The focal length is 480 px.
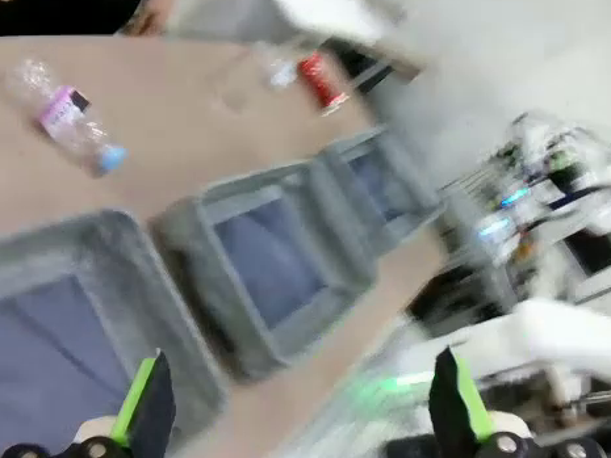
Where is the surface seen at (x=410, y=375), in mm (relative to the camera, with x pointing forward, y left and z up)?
(986, -231, -317)

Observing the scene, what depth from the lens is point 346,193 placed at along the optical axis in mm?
805

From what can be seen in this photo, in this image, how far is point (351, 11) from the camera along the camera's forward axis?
61.78 inches

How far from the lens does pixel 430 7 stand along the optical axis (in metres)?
3.240

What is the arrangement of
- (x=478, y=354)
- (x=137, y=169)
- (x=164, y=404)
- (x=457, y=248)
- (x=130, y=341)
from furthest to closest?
(x=457, y=248)
(x=478, y=354)
(x=137, y=169)
(x=130, y=341)
(x=164, y=404)

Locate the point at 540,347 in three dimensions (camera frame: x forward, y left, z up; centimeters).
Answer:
(78.2, -43.3, -21.2)

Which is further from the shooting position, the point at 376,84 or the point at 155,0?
the point at 376,84

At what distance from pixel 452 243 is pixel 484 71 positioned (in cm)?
178.7

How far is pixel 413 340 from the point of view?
111.8 cm

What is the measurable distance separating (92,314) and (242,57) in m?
0.589

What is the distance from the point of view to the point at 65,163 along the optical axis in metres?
0.483

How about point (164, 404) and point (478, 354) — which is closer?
point (164, 404)

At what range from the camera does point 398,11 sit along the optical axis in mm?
2902

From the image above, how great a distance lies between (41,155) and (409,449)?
31.90 inches

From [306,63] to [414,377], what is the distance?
711 millimetres

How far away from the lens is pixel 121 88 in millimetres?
591

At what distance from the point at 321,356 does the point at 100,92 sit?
18.57 inches

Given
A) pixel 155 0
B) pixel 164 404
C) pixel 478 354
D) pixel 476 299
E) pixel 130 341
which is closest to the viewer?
pixel 164 404

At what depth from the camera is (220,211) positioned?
624mm

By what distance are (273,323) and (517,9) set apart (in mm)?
3277

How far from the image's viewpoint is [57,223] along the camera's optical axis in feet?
1.179

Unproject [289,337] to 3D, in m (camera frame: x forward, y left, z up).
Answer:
(0.615, 0.020, -0.143)

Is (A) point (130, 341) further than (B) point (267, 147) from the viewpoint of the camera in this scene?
No
